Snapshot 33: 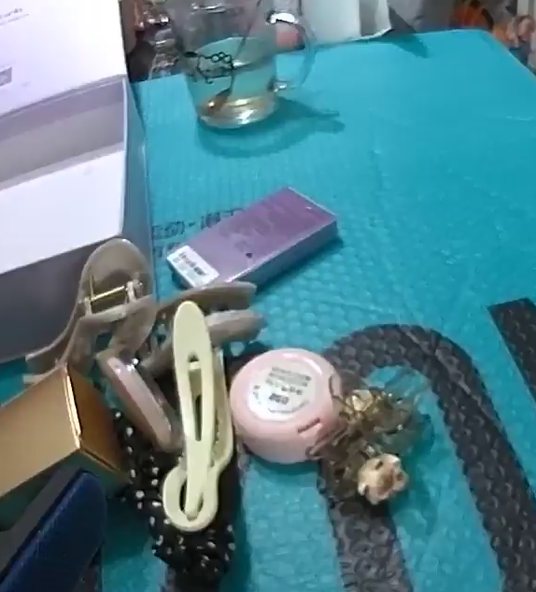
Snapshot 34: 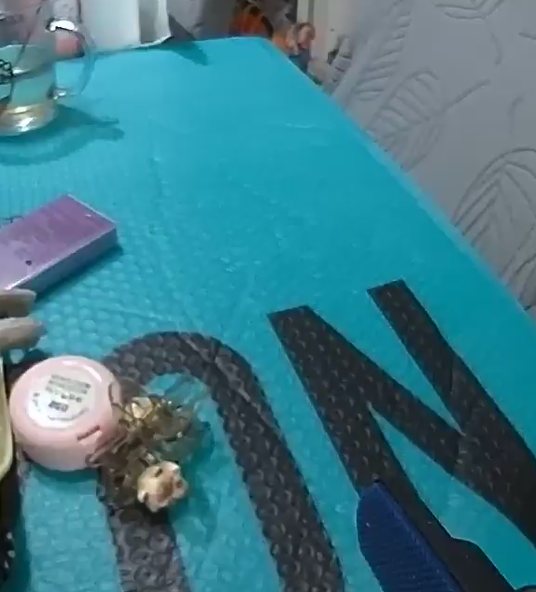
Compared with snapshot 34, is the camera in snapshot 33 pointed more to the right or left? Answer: left
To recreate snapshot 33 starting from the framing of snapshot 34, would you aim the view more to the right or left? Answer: left
